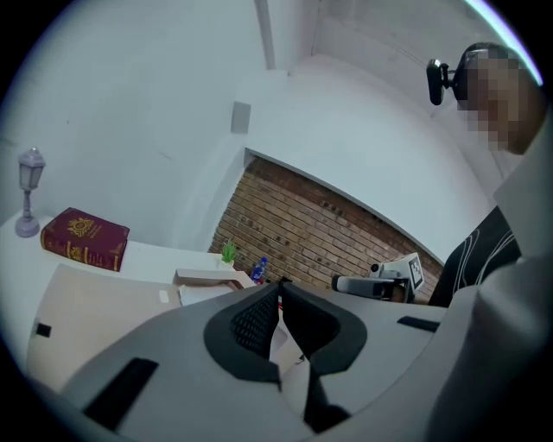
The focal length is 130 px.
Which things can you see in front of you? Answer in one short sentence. I can see a lamp-post-shaped ornament, a maroon book, a small green plant-like item, a blue object, a brick wall, a person and my black gripper.
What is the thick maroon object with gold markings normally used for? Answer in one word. Reading
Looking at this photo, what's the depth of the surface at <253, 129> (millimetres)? ~848 mm.
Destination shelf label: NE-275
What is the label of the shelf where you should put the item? Shelf NE-275
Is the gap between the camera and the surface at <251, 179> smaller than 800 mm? No.
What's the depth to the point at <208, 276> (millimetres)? ~316 mm.
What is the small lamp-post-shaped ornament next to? It is next to the thick maroon book with gold markings.
